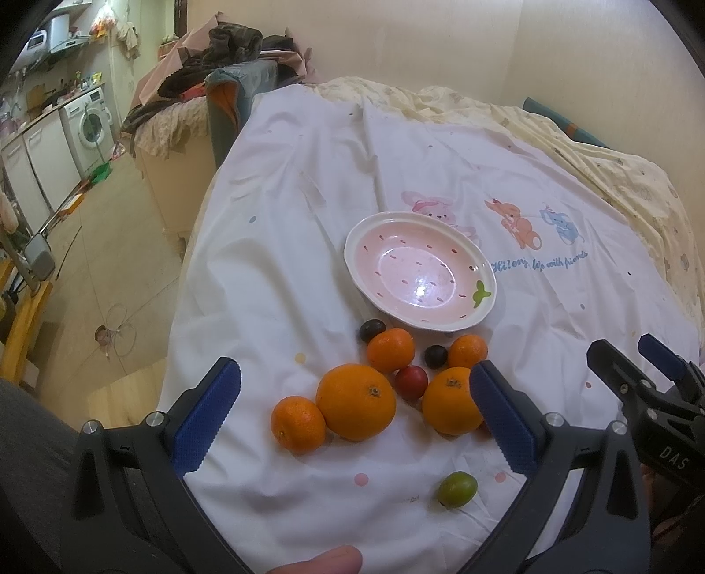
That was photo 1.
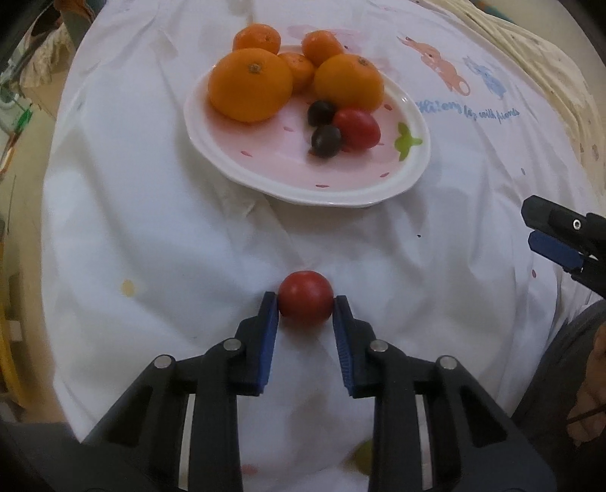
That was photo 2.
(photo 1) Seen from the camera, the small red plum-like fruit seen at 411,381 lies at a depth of 23 cm.
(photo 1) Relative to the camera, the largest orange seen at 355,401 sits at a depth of 18 cm.
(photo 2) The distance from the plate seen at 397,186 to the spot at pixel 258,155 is 10 cm.
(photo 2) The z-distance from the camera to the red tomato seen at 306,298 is 11 cm.
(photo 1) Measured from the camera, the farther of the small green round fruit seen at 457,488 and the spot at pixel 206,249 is the spot at pixel 206,249.
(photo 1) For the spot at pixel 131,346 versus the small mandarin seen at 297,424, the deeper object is the spot at pixel 131,346.
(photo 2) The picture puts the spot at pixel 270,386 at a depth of 11 cm.
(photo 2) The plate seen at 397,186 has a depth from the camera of 14 cm.
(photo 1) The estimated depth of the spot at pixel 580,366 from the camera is 26 cm.
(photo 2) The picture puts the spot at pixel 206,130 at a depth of 13 cm.
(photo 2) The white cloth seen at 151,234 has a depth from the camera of 12 cm.
